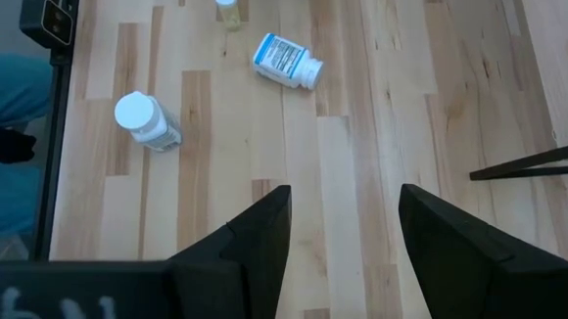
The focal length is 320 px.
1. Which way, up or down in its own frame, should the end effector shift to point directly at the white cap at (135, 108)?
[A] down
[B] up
A
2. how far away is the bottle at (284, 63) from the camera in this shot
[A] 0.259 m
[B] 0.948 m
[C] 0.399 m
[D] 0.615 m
C
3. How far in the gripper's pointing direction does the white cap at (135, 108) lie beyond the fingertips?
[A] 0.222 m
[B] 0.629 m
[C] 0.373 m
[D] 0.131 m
A
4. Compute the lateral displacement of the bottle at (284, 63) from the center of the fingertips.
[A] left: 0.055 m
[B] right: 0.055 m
A
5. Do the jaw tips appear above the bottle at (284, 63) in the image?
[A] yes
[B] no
B
